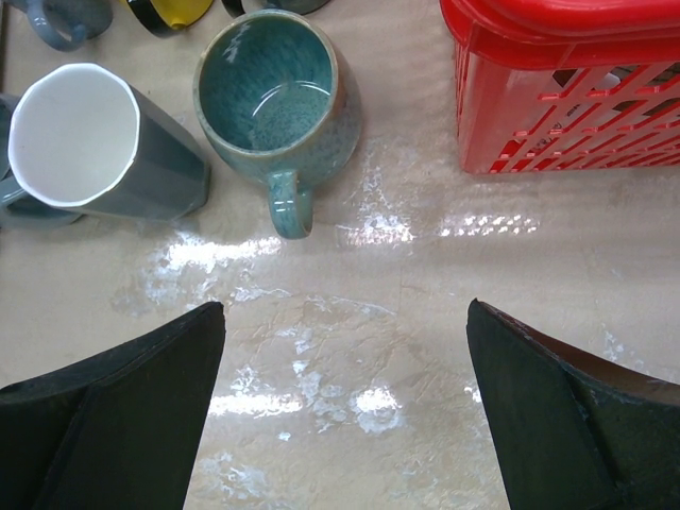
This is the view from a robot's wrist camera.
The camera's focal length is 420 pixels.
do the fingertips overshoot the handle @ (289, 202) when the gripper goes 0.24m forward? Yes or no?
yes
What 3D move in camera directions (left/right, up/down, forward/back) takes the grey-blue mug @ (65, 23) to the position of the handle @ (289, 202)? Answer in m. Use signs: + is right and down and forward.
[0.180, 0.145, -0.059]
